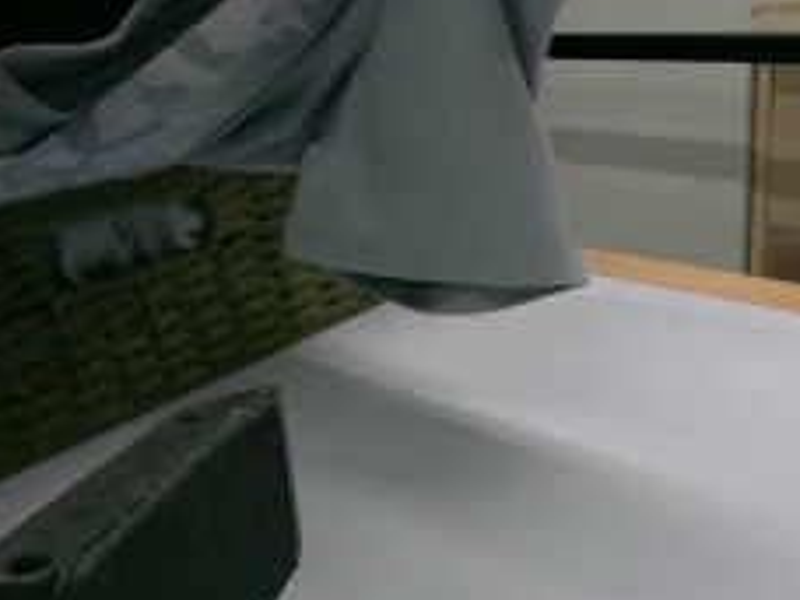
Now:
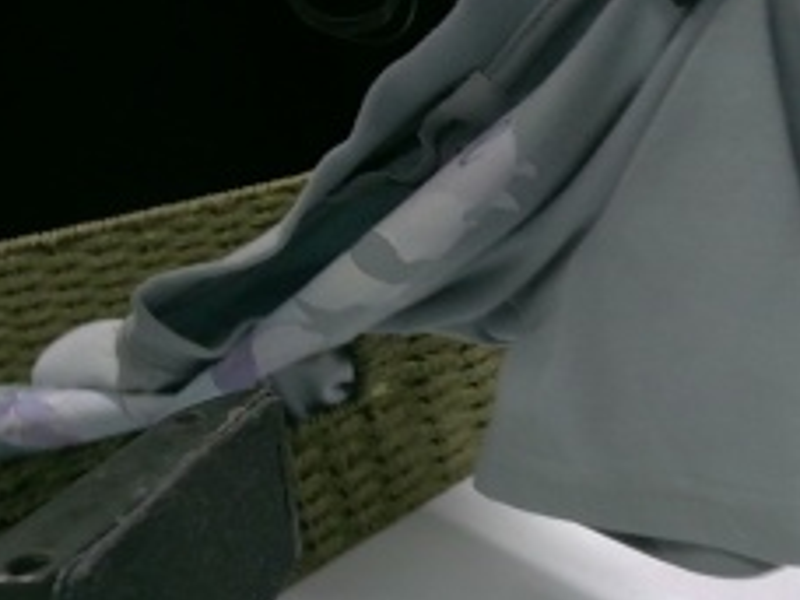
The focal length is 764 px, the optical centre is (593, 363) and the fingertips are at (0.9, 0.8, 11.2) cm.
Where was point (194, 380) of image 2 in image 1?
[46, 139]
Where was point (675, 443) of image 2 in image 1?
[430, 203]
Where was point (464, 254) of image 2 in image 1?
[270, 67]
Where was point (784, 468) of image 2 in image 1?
[504, 212]
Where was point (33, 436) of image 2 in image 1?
out of view
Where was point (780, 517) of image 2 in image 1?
[502, 253]
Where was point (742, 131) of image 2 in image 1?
out of view
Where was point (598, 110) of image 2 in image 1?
out of view
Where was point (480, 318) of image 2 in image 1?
[291, 136]
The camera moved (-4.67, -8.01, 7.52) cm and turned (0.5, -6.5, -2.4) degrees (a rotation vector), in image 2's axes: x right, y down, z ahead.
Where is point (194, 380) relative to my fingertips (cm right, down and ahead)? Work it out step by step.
Match in image 1: (46, 139)
Lens distortion: small
With the camera's turn undone = (46, 139) rotated by (-0.5, 6.5, 2.4) degrees = (178, 142)
Shift in y = 142 - 380 = -238 px
Pixels from centre = 142 - 363 = -221 px
Depth = (focal length * move down - pixels from centre * move ahead) / shift = (764 * (-8.01) - (-221) * 7.52) / (-238) = (-6119.64 - (-1661.92)) / (-238) = -4457.72 / (-238) = 18.7 cm
Right of the camera = (x - centre x) * depth / focal length = (194 - 593) * 18.7 / 764 = -9.8 cm
Down from the camera = (y - centre y) * depth / focal length = (380 - 363) * 18.7 / 764 = 0.4 cm
From the fingertips = (right, down, depth) - fingertips = (-9.8, 0.4, 18.7) - (0.9, 0.8, 11.2) = (-10.7, -0.4, 7.5) cm
Between the fingers? no
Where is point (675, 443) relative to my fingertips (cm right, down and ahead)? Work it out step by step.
Match in image 1: (430, 203)
Lens distortion: small
With the camera's turn undone = (430, 203) rotated by (-0.5, 6.5, 2.4) degrees = (526, 208)
Shift in y = 208 - 443 = -235 px
Pixels from centre = 208 - 363 = -155 px
Depth = (focal length * move down - pixels from centre * move ahead) / shift = (764 * (-8.01) - (-155) * 7.52) / (-235) = (-6119.64 - (-1165.6)) / (-235) = -4954.04 / (-235) = 21.1 cm
Right of the camera = (x - centre x) * depth / focal length = (675 - 593) * 21.1 / 764 = 2.3 cm
Down from the camera = (y - centre y) * depth / focal length = (443 - 363) * 21.1 / 764 = 2.2 cm
From the fingertips = (right, down, depth) - fingertips = (2.3, 2.2, 21.1) - (0.9, 0.8, 11.2) = (1.4, 1.4, 9.9) cm
Between the fingers? no
